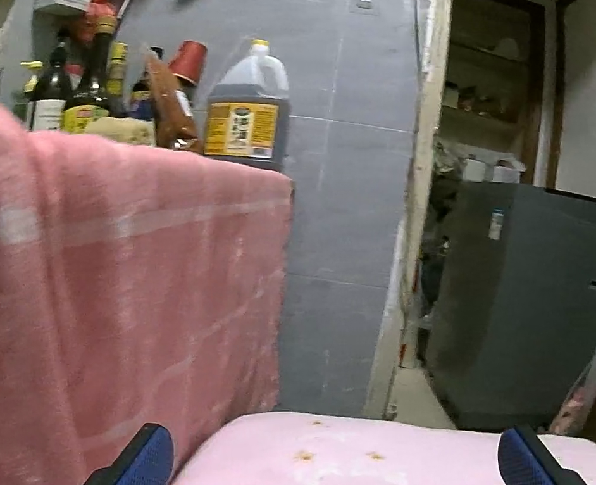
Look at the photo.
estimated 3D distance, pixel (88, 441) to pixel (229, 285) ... 21.7 cm
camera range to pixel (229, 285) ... 35.3 cm
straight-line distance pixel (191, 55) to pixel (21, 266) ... 67.7 cm
